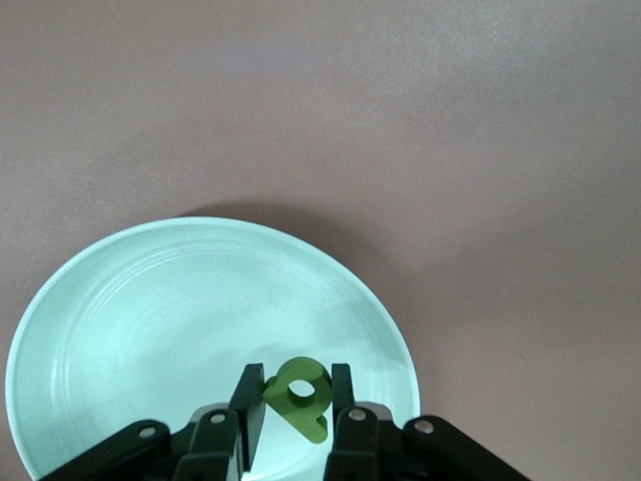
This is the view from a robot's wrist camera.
**depth of pixel (571, 424)
In cm, please. Format: JSON**
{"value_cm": 22.2}

**How much is the distance from pixel (571, 424) to pixel (547, 79) (cm)? Format: JSON**
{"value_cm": 19.1}

**how far is it pixel (332, 106) to pixel (404, 165)
In cm, please. Format: JSON**
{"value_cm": 4.5}

**What depth would a depth sensor at the camera report for pixel (332, 106) (cm)? Format: JSON**
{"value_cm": 18.5}

**Taking depth into account, what's the distance between pixel (401, 120) and pixel (300, 62) (cm)? Format: JSON**
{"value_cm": 5.5}

**How far away from the viewer does pixel (401, 120) sit (cm)? Format: JSON**
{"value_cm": 18.6}

**Depth of pixel (220, 25) from the viewer (cm)? Format: JSON**
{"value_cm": 17.8}

